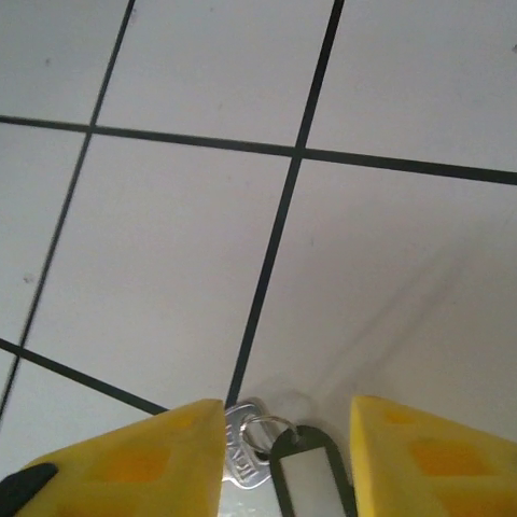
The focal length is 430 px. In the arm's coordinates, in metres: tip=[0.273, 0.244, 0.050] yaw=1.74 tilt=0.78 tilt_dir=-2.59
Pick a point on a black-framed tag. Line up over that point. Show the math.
Black-framed tag: pixel (311, 486)
Spot straight below the gripper: (333, 405)
Offset right in the image ≈ -0.008 m
Offset up in the image ≈ -0.023 m
Image right, in the arm's axes = (cos(yaw), sin(yaw)) = (cos(1.74), sin(1.74)) = (-0.168, 0.986)
Image up, in the arm's axes = (-sin(yaw), cos(yaw)) = (-0.986, -0.168)
Move = offset right * image right + offset up * image up = -0.008 * (-0.168, 0.986) + (-0.023) * (-0.986, -0.168) = (0.024, -0.004) m
Goal = tip + move = (0.273, 0.244) + (0.024, -0.004) = (0.297, 0.240) m
Distance to move = sqrt(0.024^2 + (-0.004)^2) = 0.024 m
Lined up before moving (within 0.02 m)? 0.024 >= 0.02, so no
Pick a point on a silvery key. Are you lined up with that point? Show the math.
Silvery key: pixel (245, 462)
Spot straight below the gripper: (333, 405)
Offset right in the image ≈ -0.030 m
Offset up in the image ≈ -0.018 m
Image right, in the arm's axes = (cos(yaw), sin(yaw)) = (cos(1.74), sin(1.74)) = (-0.168, 0.986)
Image up, in the arm's axes = (-sin(yaw), cos(yaw)) = (-0.986, -0.168)
Move = offset right * image right + offset up * image up = -0.030 * (-0.168, 0.986) + (-0.018) * (-0.986, -0.168) = (0.023, -0.027) m
Goal = tip + move = (0.273, 0.244) + (0.023, -0.027) = (0.296, 0.217) m
Distance to move = sqrt(0.023^2 + (-0.027)^2) = 0.035 m
Lined up (within 0.02 m)? 0.035 >= 0.02, so no
